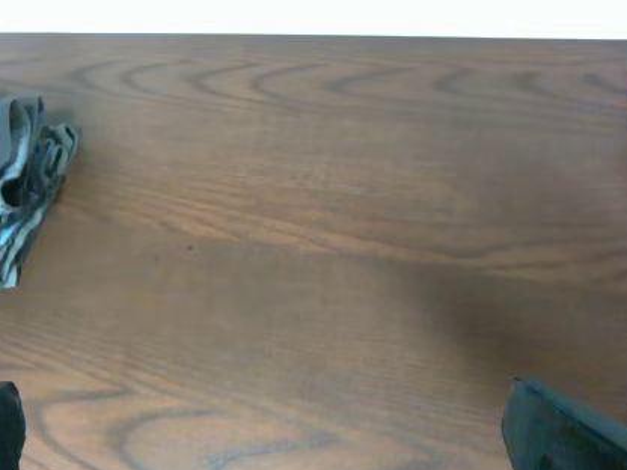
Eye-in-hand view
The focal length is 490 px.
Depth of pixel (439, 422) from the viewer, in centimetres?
Estimated at 42.3 centimetres.
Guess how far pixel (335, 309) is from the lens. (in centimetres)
I'd estimate 48.3 centimetres.
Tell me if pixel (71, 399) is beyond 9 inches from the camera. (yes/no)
yes
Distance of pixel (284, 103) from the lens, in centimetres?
Looks like 63.9 centimetres.
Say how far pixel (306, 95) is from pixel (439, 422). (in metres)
roughly 0.420 metres
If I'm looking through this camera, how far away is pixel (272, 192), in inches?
Looks like 22.2 inches.
